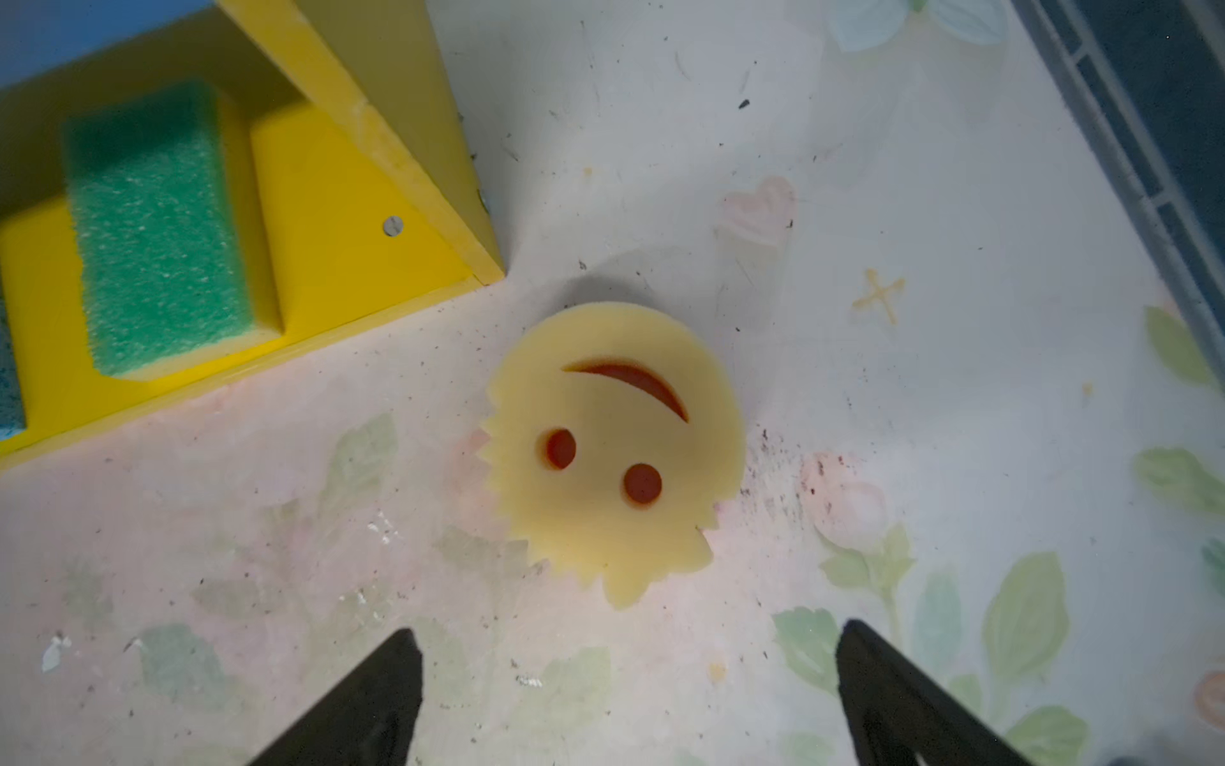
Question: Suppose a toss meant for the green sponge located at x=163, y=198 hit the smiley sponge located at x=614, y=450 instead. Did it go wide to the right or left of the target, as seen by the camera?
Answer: right

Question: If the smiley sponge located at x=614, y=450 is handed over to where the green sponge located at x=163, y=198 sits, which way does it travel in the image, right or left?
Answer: left

